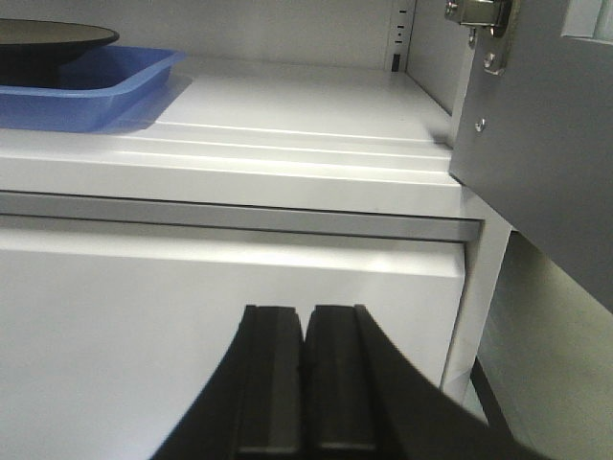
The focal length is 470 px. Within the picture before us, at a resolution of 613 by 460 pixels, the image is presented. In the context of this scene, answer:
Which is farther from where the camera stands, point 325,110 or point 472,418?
point 325,110

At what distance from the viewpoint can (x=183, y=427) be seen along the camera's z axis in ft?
0.233

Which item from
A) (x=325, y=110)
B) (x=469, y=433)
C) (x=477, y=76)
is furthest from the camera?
(x=325, y=110)

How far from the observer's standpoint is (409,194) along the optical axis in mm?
329

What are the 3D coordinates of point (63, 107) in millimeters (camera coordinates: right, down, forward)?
(-167, -74, 330)

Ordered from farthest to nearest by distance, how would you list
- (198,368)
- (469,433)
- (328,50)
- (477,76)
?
1. (328,50)
2. (198,368)
3. (477,76)
4. (469,433)

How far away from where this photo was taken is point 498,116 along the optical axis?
0.925ft

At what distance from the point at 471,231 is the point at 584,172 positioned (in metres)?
0.140

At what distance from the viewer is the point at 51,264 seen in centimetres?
33.7

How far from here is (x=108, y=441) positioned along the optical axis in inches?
16.14

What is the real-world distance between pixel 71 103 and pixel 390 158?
0.755ft

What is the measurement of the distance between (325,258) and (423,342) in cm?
10.9

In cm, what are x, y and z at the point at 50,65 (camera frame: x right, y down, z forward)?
(-21.5, -12.5, 40.2)

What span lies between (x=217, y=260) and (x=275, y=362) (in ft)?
0.844

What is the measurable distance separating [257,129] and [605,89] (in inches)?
10.42

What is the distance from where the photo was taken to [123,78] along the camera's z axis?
536 millimetres

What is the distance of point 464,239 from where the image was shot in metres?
0.350

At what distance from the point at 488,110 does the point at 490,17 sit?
53 mm

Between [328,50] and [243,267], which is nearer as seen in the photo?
[243,267]

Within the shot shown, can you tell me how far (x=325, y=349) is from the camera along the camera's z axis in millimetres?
94

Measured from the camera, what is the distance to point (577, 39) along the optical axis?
0.216 metres

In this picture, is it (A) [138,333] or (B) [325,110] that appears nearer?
(A) [138,333]

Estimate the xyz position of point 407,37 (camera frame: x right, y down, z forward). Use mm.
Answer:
(150, -262, 706)
